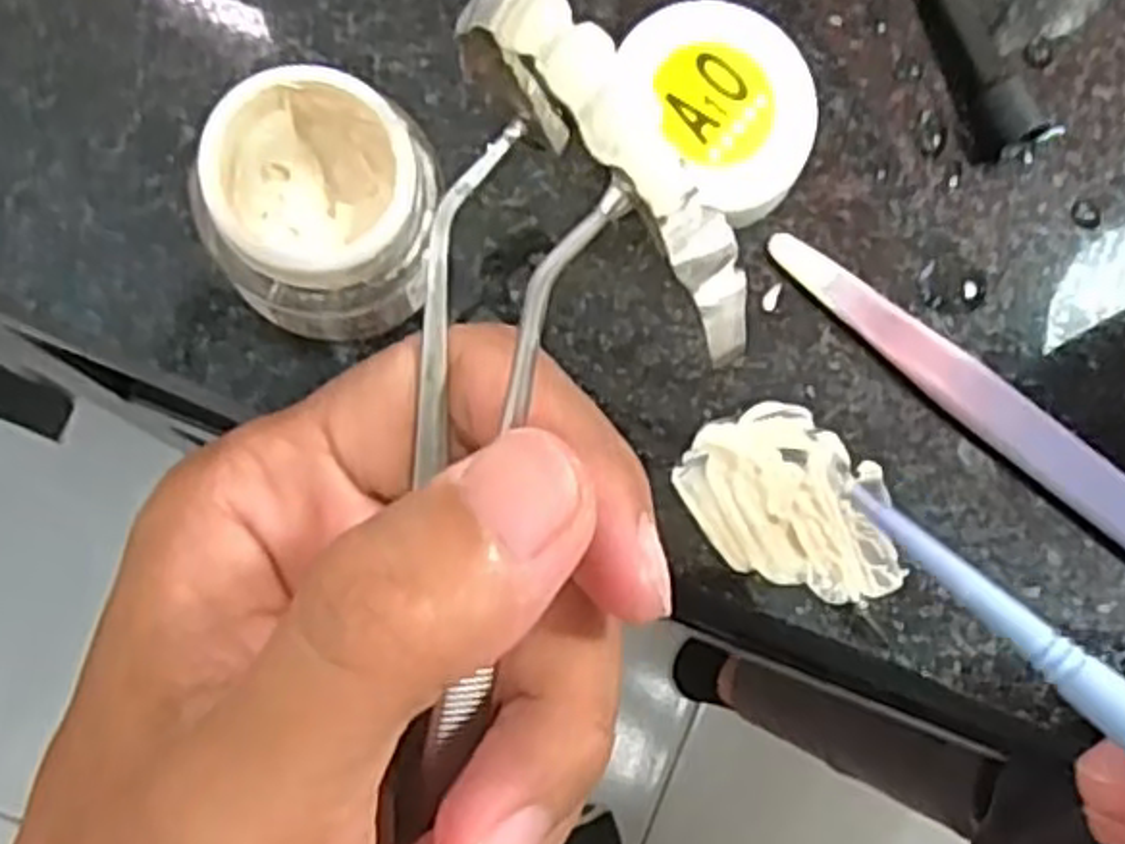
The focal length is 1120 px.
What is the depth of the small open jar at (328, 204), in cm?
15.5
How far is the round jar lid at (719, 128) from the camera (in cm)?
17.1
